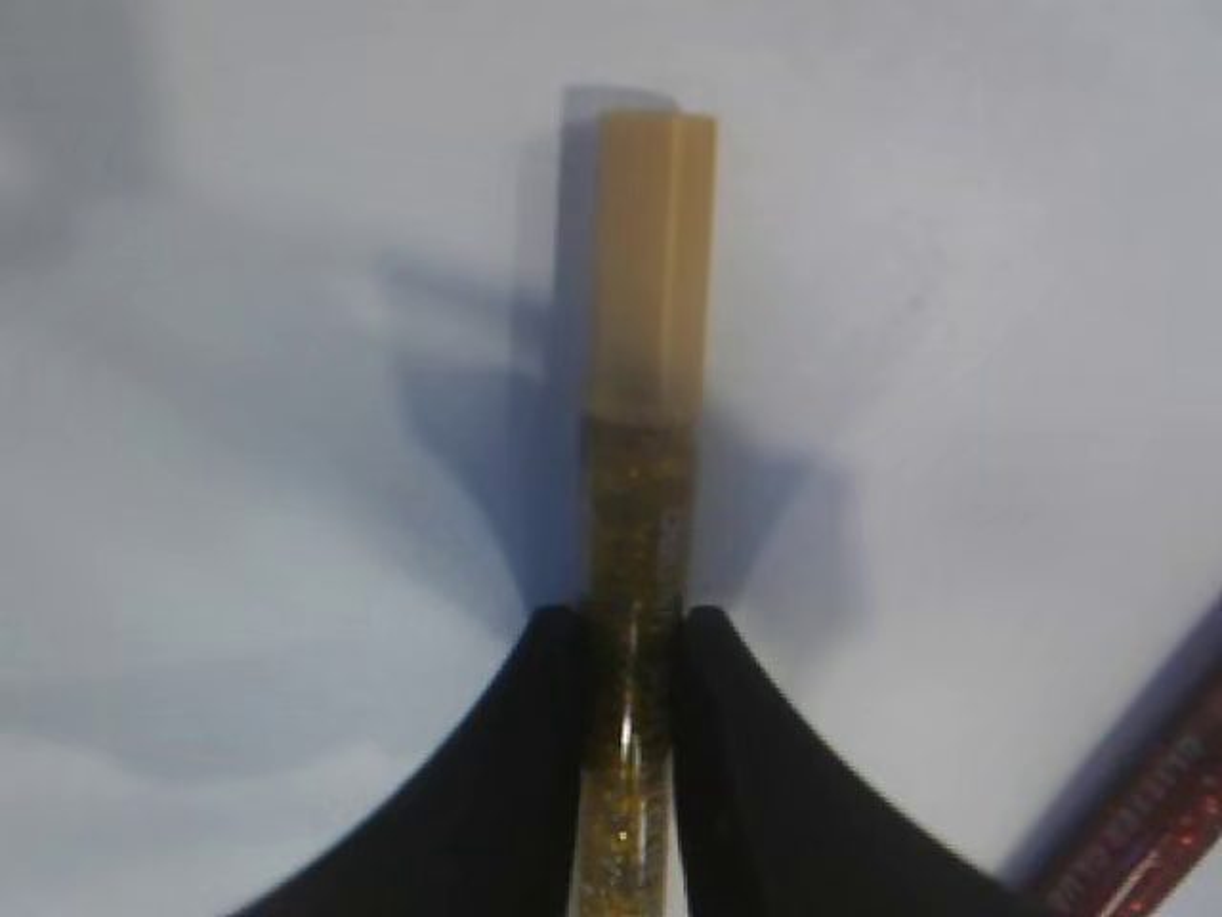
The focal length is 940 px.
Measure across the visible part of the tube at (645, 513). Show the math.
Real span ≈ 1.3 cm
Edge pixels: (586, 510), (691, 516)
Apparent span = √((691 − 586)² + (516 − 510)²) = 105 px
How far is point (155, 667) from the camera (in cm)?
11.8
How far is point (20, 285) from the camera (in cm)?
10.0
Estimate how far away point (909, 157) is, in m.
0.10
